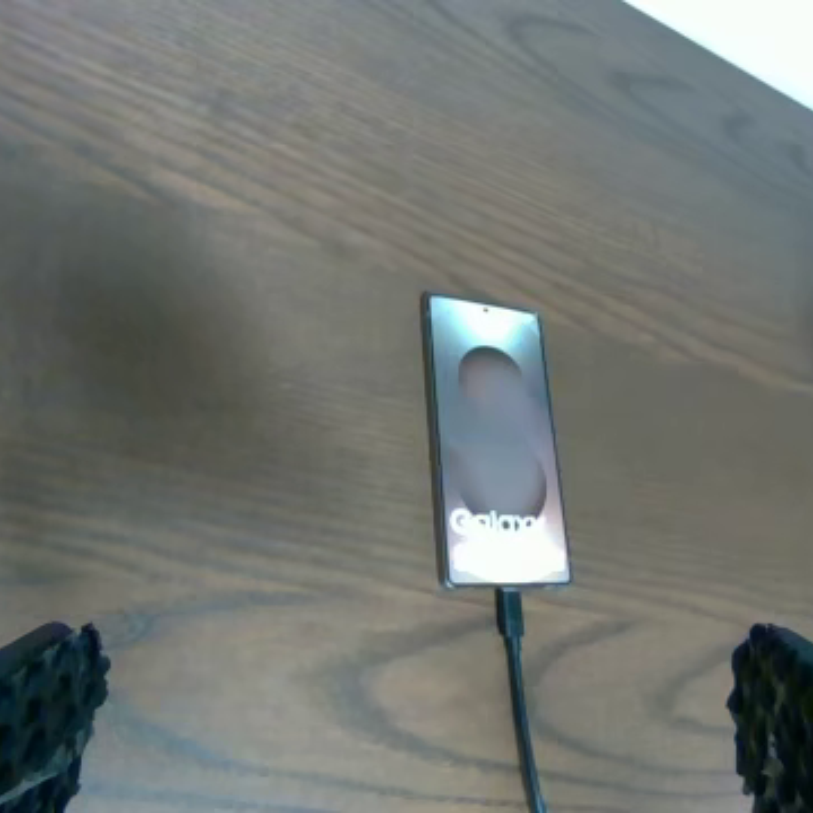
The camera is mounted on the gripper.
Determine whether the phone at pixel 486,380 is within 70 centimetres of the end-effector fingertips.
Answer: Yes.
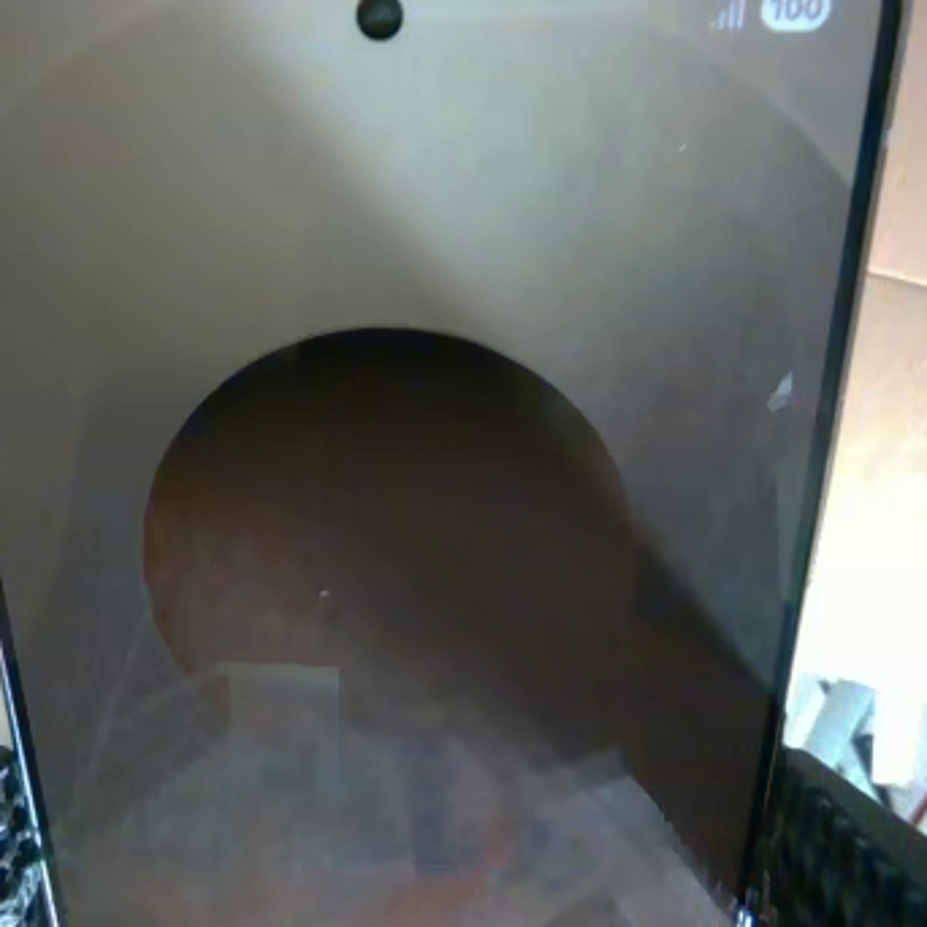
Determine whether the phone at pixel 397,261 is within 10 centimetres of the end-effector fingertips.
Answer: Yes.
